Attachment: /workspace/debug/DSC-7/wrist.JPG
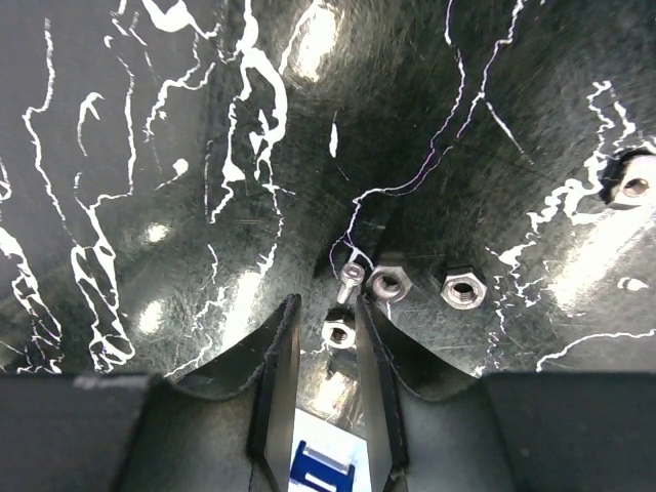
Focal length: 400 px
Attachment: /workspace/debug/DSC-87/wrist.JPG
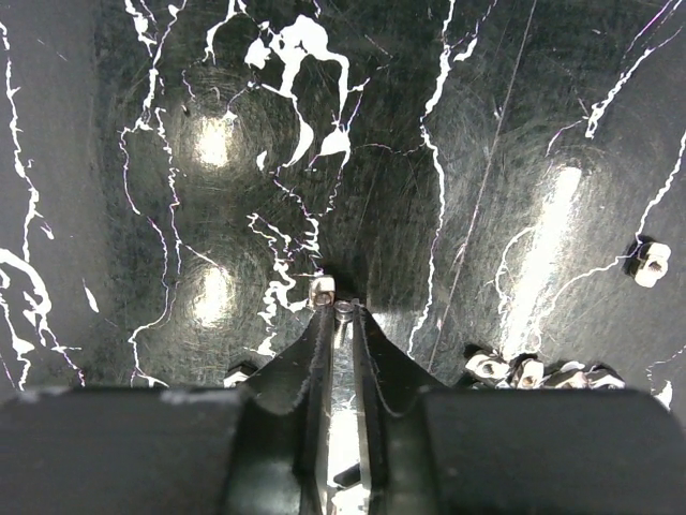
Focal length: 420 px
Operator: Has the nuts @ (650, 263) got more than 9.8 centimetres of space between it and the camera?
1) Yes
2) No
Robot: 1
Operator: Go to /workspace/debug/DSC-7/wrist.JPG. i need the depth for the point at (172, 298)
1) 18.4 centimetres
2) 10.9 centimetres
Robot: 1
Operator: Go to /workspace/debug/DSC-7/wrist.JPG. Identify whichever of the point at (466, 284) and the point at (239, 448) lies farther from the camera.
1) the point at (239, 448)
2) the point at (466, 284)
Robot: 2
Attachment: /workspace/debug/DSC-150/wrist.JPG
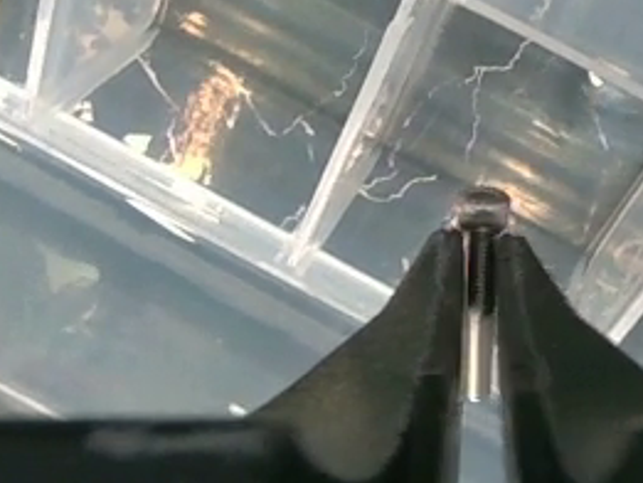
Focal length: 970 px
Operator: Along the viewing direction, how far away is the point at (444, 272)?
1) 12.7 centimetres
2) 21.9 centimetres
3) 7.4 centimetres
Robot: 1
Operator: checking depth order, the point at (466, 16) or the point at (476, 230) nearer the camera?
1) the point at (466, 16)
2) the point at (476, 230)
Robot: 2
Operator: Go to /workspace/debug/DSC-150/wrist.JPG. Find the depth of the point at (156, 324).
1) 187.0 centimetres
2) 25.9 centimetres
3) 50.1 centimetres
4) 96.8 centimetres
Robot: 2
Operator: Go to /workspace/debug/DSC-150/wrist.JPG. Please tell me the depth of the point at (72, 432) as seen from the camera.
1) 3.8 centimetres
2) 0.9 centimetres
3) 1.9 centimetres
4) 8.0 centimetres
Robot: 1
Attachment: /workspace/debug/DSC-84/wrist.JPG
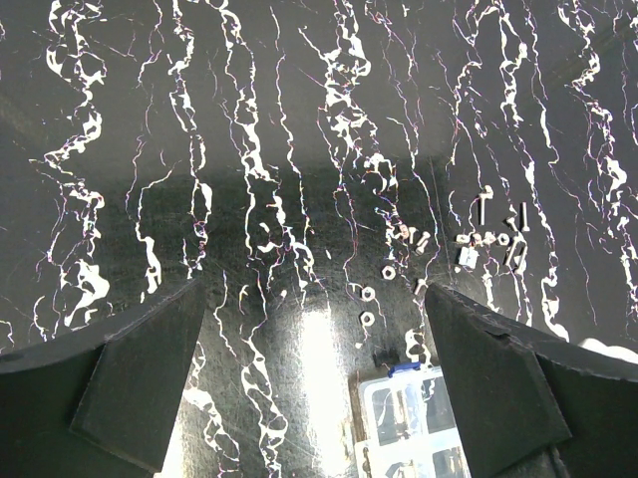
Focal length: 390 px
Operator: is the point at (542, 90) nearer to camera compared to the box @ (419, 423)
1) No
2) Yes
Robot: 1
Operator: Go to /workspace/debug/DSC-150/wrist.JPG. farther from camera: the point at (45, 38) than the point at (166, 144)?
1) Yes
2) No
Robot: 2
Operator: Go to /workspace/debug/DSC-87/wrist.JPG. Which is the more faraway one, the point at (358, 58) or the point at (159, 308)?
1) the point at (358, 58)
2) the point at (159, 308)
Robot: 2
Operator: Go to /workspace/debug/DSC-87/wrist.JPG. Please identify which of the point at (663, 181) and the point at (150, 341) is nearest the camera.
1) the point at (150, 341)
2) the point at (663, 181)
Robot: 2
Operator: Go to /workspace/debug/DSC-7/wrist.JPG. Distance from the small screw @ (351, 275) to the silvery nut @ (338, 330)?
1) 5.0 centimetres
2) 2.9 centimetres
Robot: 2
